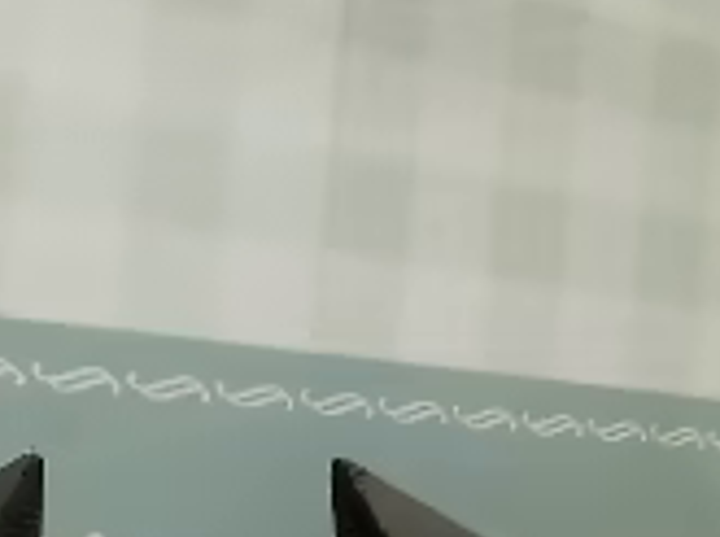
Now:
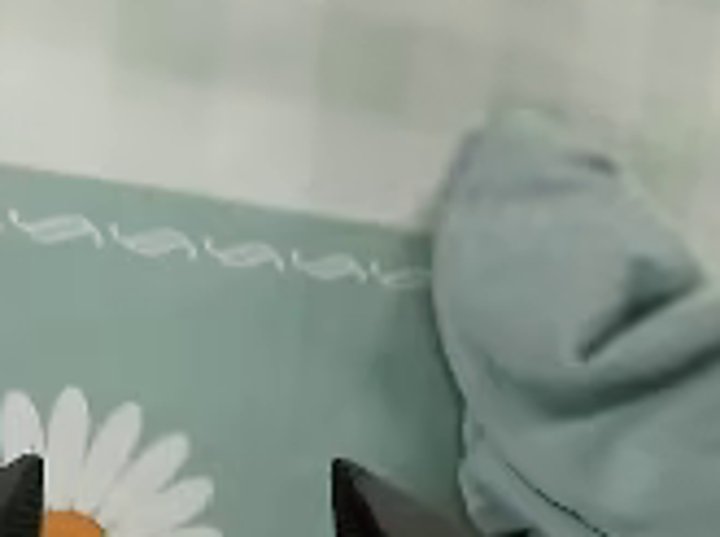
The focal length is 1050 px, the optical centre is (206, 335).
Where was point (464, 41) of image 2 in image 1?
[458, 184]
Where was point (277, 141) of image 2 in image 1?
[283, 287]
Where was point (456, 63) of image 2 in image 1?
[451, 205]
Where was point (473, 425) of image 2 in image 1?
out of view
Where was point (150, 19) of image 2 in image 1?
[161, 180]
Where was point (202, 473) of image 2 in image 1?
out of view
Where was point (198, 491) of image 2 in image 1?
out of view
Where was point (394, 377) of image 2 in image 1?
hidden
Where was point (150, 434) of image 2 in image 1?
out of view
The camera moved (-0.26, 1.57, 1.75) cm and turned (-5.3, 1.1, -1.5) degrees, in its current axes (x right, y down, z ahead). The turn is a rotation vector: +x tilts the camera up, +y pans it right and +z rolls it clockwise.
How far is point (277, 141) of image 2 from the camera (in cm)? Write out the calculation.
Same point in image 1: (283, 287)
Lens distortion: small
With the camera's turn undone = (283, 287) rotated by (5.3, -1.1, 1.5) degrees = (266, 191)
Disparity in y = 191 - 141 = 50 px
Pixels from centre = 191 - 335 = -144 px
Depth = (focal length * move down - pixels from centre * move ahead) / disparity = (1050 * 1.57 - (-144) * 1.75) / 50 = (1648.5 - (-252)) / 50 = 1900.5 / 50 = 38.0 cm
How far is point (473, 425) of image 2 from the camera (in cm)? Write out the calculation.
Same point in image 1: out of view, so can't triangulate
Depth by eye: about 41.5 cm
